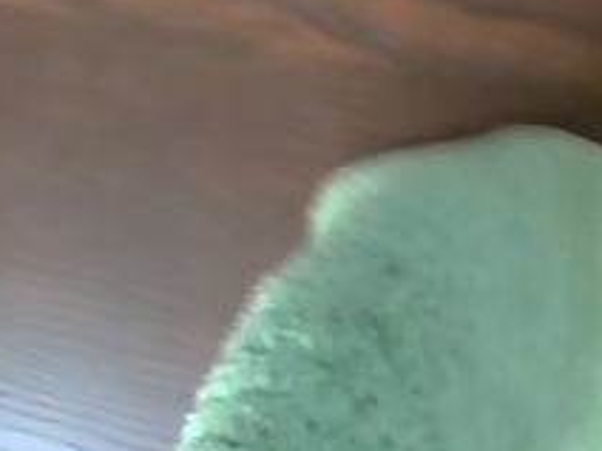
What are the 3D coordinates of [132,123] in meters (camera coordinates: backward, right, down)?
(-0.301, -0.056, -0.033)

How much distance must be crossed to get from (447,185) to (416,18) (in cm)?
5.6

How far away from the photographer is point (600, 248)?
27.5 centimetres

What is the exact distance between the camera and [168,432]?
0.954 ft

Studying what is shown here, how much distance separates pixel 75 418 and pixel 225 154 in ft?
0.33

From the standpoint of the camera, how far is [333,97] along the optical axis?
0.30 m

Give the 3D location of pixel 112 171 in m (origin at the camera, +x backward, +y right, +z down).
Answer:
(-0.300, -0.062, -0.018)

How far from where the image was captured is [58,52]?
1.000ft

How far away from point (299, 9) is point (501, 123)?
7.2 centimetres

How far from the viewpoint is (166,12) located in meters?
0.30

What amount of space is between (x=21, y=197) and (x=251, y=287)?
0.274 feet

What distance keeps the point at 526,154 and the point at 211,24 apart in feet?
0.35

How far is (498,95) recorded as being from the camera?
291mm

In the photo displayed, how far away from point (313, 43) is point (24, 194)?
10.6 cm

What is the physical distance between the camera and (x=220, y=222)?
295 millimetres

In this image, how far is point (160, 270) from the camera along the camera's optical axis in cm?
29.6

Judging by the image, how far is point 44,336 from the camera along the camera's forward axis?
29.8 cm

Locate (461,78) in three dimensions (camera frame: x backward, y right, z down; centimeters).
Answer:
(-29.3, 4.7, -4.4)
